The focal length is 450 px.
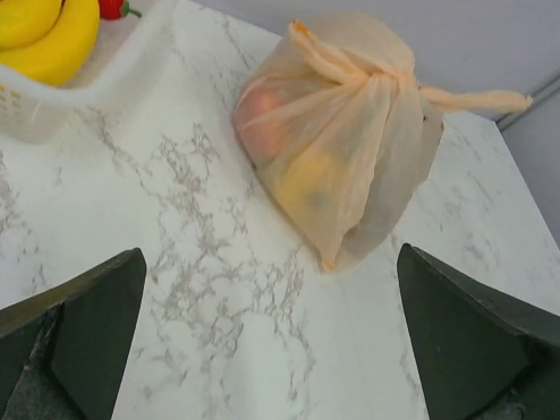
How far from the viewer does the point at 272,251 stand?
0.449 m

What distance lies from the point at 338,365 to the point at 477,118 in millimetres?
661

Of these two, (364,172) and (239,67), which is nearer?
(364,172)

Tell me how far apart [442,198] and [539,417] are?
62.7 cm

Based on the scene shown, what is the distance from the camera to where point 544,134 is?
34.91 inches

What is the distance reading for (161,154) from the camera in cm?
43.8

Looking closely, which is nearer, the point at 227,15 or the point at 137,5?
the point at 137,5

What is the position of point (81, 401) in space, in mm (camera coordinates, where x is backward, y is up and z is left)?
(-101, -44, 46)

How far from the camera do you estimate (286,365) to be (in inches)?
15.53

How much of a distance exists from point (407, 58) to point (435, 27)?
308 mm

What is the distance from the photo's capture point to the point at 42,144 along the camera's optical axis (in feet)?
1.238

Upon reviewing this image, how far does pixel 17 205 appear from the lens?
0.342 m

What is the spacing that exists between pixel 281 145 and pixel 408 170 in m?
0.131

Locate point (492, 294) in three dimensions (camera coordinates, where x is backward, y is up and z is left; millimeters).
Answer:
(-101, -19, -48)

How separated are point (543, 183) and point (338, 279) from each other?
2.031 ft

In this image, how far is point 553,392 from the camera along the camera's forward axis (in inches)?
2.69

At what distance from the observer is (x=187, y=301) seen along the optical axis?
0.376m

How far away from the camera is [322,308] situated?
0.446 meters

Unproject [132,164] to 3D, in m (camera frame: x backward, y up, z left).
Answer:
(-0.415, 0.043, 0.139)

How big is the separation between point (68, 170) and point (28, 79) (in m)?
0.112

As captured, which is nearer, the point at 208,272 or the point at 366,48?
the point at 208,272

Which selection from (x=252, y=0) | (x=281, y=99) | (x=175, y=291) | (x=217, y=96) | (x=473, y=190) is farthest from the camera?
(x=473, y=190)

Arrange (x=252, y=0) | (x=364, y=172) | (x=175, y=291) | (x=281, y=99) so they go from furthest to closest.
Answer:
(x=252, y=0)
(x=281, y=99)
(x=364, y=172)
(x=175, y=291)
